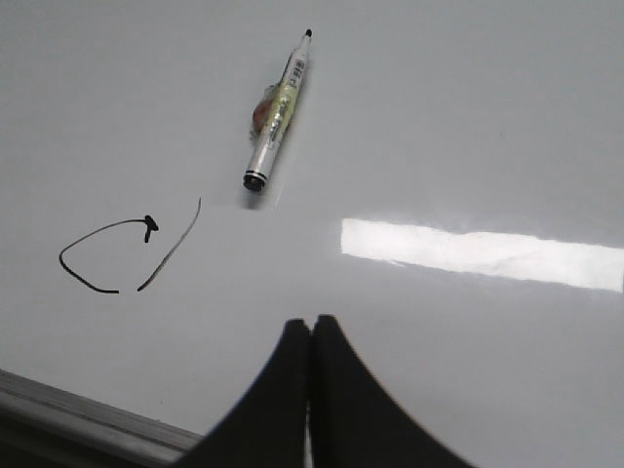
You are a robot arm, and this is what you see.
(1) Give the depth of pixel <466, 44> relative to the camera.
Solution: around 37.5 cm
(2) Give the depth of pixel <594, 351> relative to the camera.
Solution: around 27.1 cm
(3) Give the depth of pixel <116, 111> relative to the camera.
Solution: around 39.8 cm
(4) Give the depth of pixel <169, 101> relative to the camera.
Solution: around 39.5 cm
(5) Give the depth of pixel <308, 379> relative to the camera.
Solution: around 9.1 cm
(6) Give the depth of pixel <467, 231> relative to the camera.
Solution: around 31.1 cm
